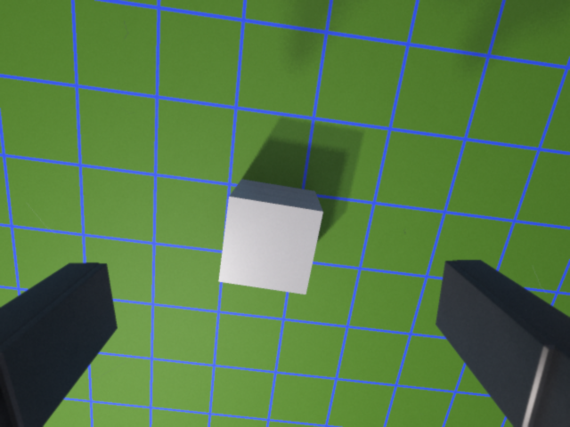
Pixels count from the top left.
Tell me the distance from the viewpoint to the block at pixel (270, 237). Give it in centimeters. 19.3 centimeters.
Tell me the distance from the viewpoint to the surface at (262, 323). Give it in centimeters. 27.2 centimeters.
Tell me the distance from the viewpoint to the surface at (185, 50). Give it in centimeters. 21.4 centimeters.
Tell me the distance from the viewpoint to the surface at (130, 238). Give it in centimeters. 25.2 centimeters.
